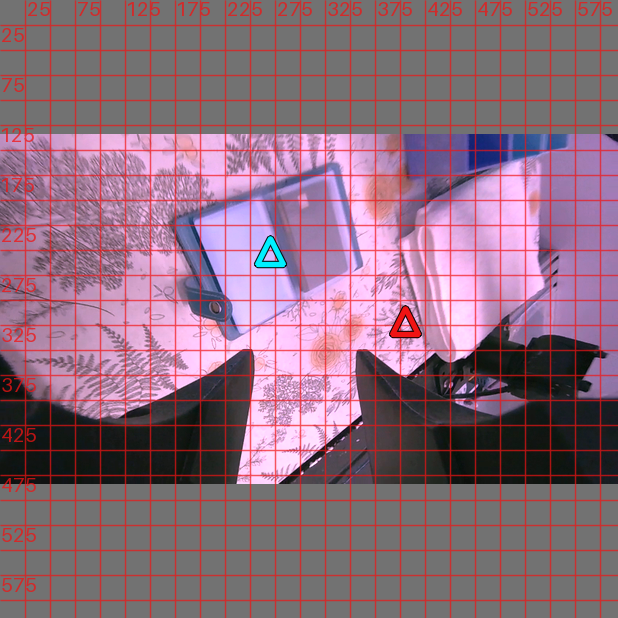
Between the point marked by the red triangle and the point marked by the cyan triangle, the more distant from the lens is the point marked by the red triangle.
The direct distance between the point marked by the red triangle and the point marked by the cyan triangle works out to 21 cm.
